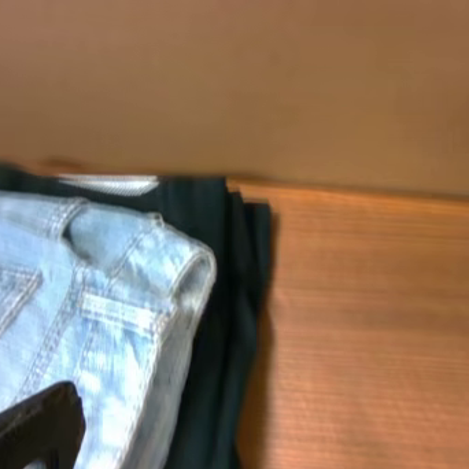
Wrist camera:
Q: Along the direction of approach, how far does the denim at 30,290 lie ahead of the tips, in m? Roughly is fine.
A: 0.14
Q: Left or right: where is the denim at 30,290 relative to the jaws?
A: left
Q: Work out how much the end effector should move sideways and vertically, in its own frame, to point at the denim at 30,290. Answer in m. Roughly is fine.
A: 0.15 left; 0.06 down
